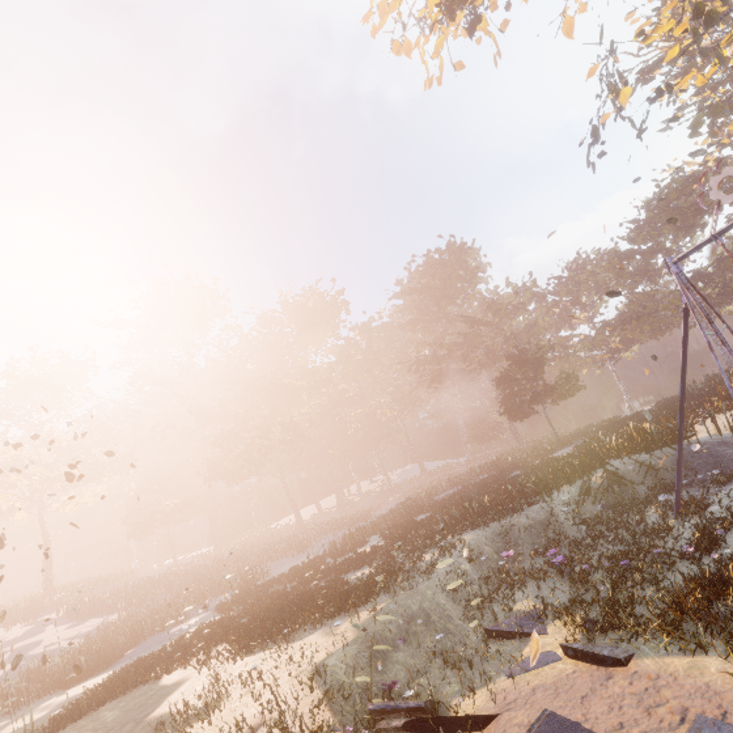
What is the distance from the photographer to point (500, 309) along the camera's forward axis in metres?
44.3

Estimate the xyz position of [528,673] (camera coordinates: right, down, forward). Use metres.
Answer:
(2.87, 5.44, 7.28)

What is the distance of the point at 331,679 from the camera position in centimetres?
840

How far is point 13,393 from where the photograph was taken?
44.7m

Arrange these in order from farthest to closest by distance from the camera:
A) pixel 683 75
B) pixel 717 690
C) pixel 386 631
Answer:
pixel 683 75
pixel 386 631
pixel 717 690

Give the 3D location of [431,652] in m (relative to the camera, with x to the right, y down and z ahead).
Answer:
(1.48, 6.50, 9.41)

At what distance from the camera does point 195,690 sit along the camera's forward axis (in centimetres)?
1133

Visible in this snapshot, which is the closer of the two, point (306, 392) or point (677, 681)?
point (677, 681)

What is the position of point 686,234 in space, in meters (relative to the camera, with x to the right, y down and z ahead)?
(30.92, -12.67, 39.69)

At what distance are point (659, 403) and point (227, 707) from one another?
38.3m

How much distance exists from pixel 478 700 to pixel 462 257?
159 ft

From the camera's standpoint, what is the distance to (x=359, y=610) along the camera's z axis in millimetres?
11715

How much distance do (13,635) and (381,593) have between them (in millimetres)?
37904

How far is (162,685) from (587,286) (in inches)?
2116

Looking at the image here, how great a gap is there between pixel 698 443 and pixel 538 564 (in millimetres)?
7687

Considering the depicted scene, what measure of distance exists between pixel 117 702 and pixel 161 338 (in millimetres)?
53422

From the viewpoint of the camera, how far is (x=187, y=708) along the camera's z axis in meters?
10.3

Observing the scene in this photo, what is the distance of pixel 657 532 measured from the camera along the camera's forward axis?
10.6 meters

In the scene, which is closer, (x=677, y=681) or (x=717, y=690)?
(x=717, y=690)

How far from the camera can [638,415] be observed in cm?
3052

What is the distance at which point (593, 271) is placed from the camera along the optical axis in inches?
1926

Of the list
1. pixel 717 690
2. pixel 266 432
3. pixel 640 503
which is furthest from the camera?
pixel 266 432

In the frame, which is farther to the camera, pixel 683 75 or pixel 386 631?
pixel 683 75
